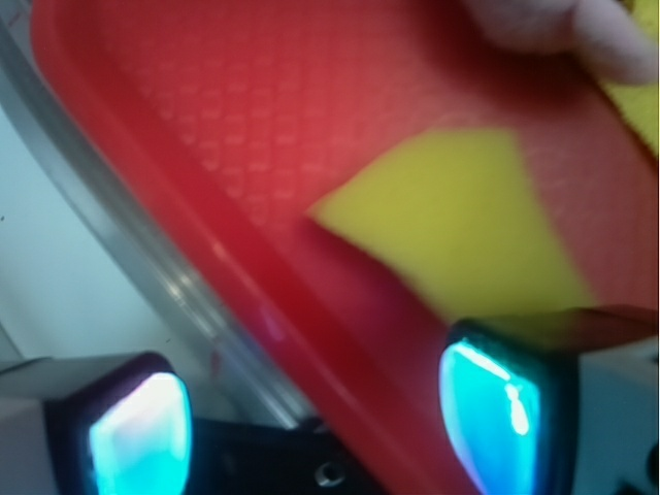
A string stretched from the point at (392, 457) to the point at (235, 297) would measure 6 cm.
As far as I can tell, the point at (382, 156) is 10 cm from the camera.
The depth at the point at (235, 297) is 9 cm.
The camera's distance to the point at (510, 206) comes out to 9 cm.
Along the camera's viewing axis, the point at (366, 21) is 10 cm out.
